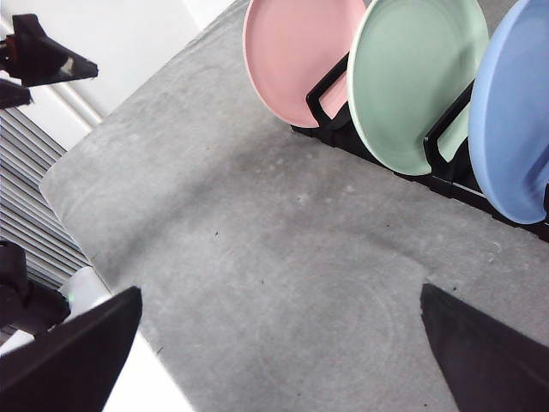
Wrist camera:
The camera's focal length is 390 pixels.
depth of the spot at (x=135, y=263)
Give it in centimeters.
55.3 cm
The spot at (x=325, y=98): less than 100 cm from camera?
Yes
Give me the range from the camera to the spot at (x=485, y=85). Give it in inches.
10.7 in
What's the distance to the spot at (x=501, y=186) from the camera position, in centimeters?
33.1 cm
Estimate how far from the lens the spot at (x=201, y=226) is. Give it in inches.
21.5 in
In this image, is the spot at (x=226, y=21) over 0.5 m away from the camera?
Yes
